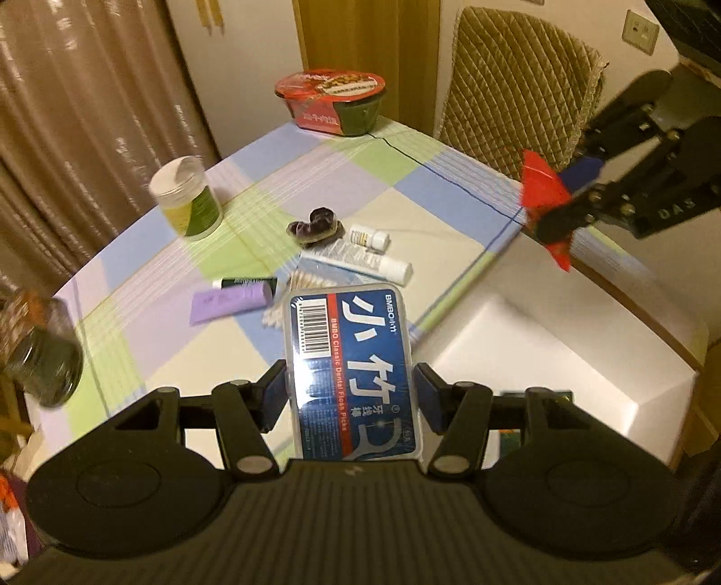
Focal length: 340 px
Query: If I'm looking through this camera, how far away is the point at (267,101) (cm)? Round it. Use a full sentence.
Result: The distance between the lens and the point at (267,101) is 77 centimetres.
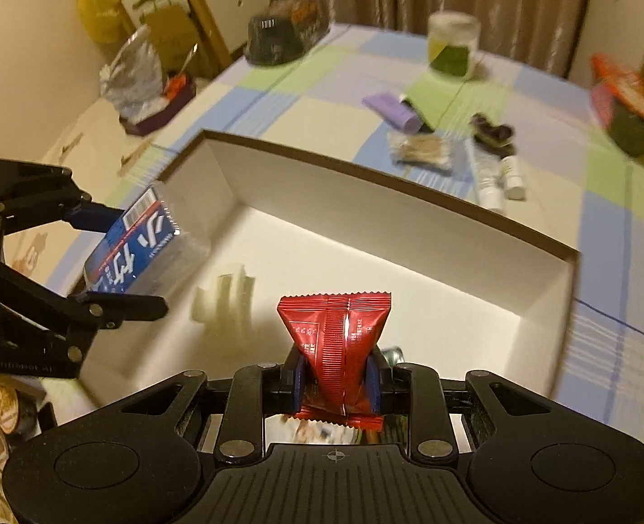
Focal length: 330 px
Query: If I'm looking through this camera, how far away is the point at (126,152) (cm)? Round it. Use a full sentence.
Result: The distance between the lens and the point at (126,152) is 95 centimetres.
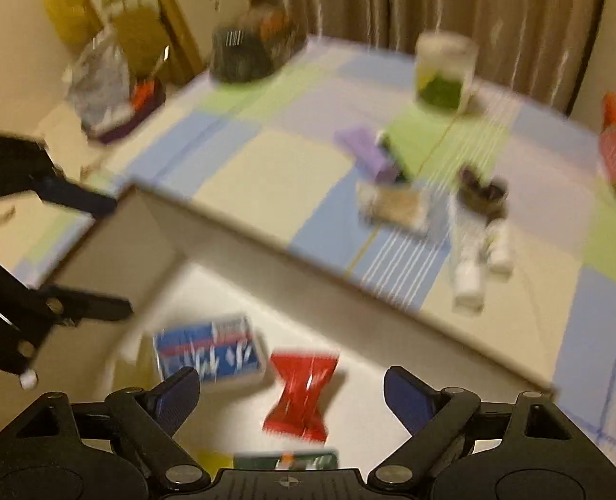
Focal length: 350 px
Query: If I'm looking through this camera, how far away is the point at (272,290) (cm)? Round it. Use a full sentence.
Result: The distance between the lens and the point at (272,290) is 26 centimetres.
